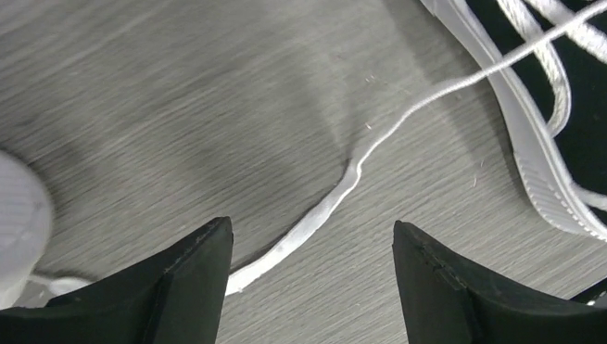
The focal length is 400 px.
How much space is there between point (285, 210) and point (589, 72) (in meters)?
0.14

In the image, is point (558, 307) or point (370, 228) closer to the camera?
point (558, 307)

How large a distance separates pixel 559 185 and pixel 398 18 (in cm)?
10.8

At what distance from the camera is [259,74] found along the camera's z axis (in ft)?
0.59

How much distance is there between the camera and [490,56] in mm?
161

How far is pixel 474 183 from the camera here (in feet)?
0.71

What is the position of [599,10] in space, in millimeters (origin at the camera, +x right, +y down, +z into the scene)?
(99, -54, 130)

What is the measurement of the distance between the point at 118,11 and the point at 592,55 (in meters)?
0.18

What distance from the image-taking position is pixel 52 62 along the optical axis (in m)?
0.16

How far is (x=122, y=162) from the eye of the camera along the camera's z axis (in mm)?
180

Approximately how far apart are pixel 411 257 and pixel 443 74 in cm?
11.2

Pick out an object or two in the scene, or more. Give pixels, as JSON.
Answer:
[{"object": "lace", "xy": [333, 199]}]

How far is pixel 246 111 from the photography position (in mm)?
183

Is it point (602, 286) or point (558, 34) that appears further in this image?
point (602, 286)

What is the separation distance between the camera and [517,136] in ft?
0.64

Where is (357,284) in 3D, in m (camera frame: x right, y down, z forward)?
(0.030, 0.063, 0.223)

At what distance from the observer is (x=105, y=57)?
0.17 meters

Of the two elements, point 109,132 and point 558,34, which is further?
point 109,132
